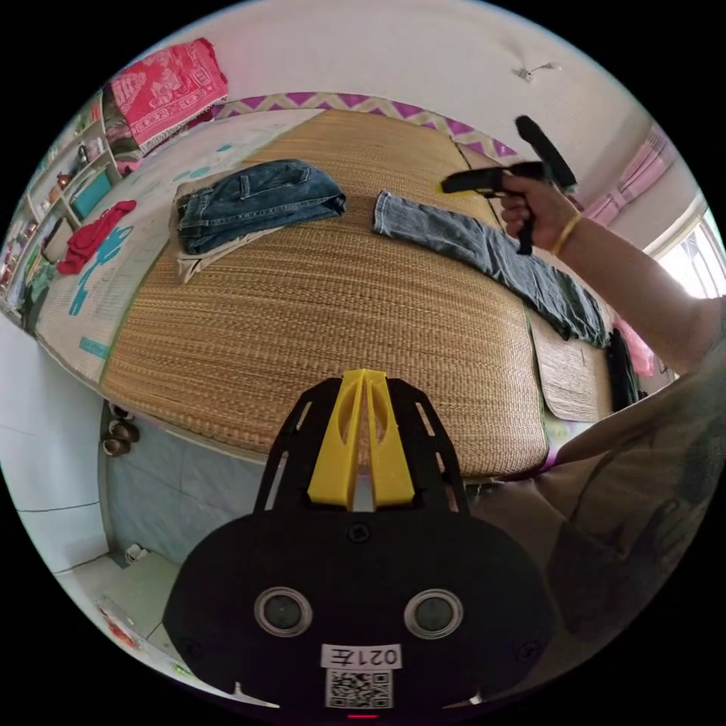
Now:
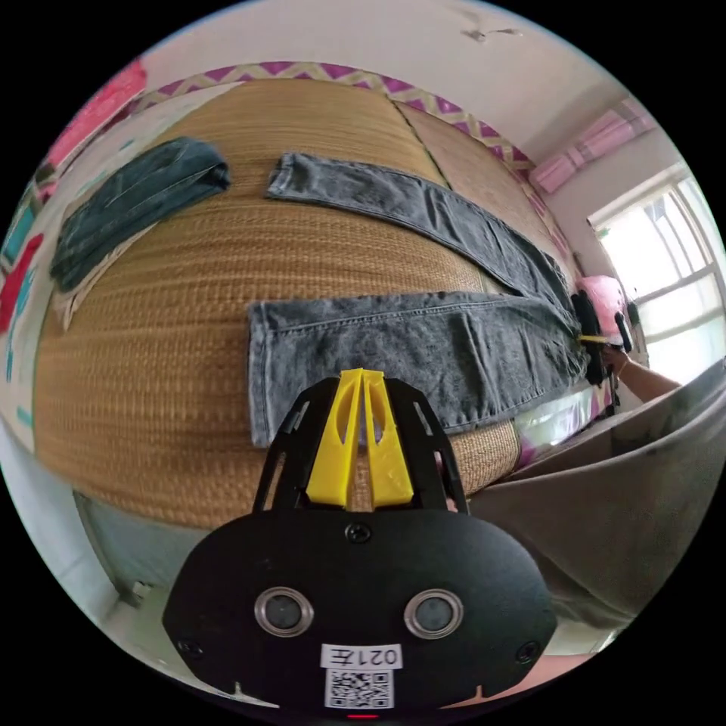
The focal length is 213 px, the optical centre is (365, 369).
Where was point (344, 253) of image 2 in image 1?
[428, 278]
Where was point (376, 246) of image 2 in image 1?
[449, 276]
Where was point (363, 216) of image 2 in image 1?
[441, 254]
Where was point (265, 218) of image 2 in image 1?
[373, 243]
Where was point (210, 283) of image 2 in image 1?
[336, 280]
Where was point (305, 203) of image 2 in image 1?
[402, 239]
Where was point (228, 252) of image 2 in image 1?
[348, 262]
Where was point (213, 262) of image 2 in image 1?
[337, 267]
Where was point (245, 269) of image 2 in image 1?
[361, 276]
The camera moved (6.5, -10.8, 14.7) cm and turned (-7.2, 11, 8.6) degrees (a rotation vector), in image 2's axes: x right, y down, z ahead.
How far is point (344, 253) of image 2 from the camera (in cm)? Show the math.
In image 1: (428, 278)
Lens distortion: too large to triangulate
Depth by eye ≈ 37.3 cm
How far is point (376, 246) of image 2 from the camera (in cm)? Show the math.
In image 1: (449, 276)
Lens distortion: too large to triangulate
Depth by eye ≈ 40.2 cm
